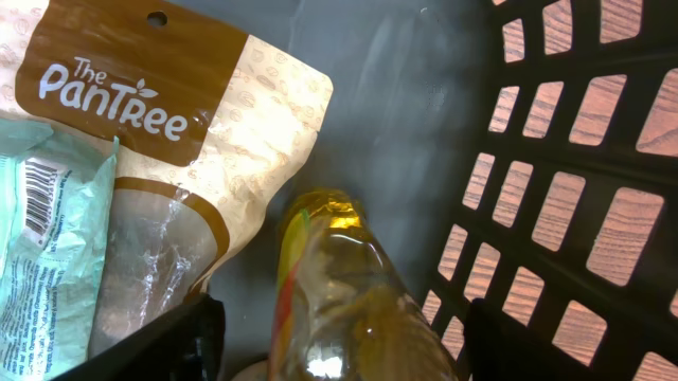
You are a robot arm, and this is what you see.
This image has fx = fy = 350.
<question>If this photo were placed immediately to the left of another photo, would the tan snack pouch seen at (132, 70) be closer to the join than to this photo's outer edge?</question>
<answer>no</answer>
<question>Suppose two grippers wait at opposite side edges of the image. Which one, right or left, has the shorter reach to the teal packet seen at (57, 174)?</question>
<answer>left</answer>
<question>Would rotating the camera to the right push the teal packet seen at (57, 174) further from the centre of view?</question>
<answer>yes</answer>
